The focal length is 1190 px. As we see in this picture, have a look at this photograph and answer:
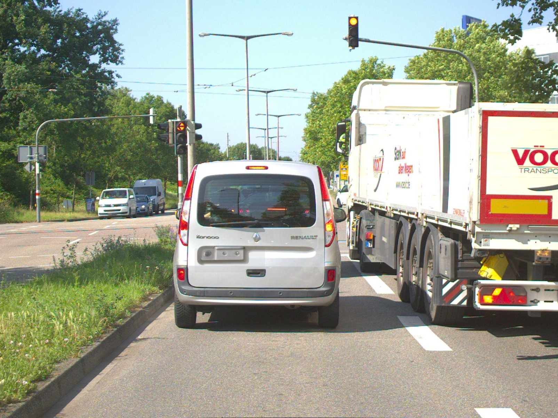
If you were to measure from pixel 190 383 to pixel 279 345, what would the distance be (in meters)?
2.21

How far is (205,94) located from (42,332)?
2207 cm

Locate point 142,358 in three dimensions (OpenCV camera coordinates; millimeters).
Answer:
(-1188, 1298, 10427)

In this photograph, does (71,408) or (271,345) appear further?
(271,345)

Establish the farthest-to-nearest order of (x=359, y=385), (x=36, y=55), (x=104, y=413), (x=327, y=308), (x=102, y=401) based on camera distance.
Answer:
(x=36, y=55), (x=327, y=308), (x=359, y=385), (x=102, y=401), (x=104, y=413)

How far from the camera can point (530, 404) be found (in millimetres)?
8420

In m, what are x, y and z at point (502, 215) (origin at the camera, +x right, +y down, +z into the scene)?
(1.90, 0.05, 10.13)

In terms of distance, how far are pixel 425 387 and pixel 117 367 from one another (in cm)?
259

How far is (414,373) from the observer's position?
9.72 m

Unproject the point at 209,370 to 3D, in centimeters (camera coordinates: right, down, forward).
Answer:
(-58, 133, 993)

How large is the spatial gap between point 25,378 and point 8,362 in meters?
0.94

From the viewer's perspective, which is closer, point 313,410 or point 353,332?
point 313,410

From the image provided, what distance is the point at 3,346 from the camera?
8.94 m

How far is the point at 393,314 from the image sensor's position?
14305 millimetres

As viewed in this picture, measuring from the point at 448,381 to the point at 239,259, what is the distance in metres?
3.48

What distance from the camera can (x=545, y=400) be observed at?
8.61m

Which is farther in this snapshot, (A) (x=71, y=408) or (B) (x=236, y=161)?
(B) (x=236, y=161)

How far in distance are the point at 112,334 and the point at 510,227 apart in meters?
3.73

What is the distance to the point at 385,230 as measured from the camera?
19574 millimetres

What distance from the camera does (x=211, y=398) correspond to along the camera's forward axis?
8.62 meters

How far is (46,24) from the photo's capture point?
78403mm

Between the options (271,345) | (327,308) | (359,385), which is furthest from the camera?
(327,308)

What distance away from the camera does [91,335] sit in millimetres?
10592
